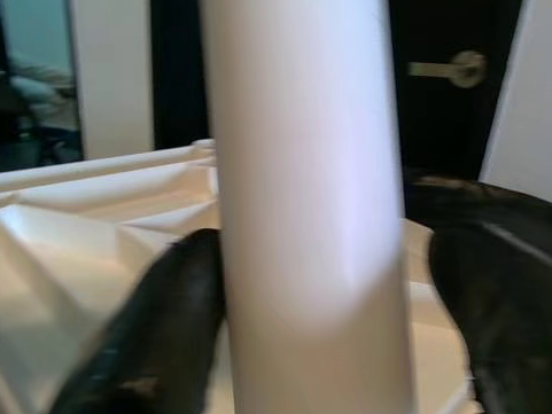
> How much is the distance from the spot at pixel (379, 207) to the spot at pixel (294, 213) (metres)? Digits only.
0.016
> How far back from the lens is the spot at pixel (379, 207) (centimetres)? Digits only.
8.4
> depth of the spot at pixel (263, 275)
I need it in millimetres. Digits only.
82
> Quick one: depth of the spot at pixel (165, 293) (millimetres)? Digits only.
75
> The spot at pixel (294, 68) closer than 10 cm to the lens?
yes
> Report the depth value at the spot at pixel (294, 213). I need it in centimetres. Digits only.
8.0
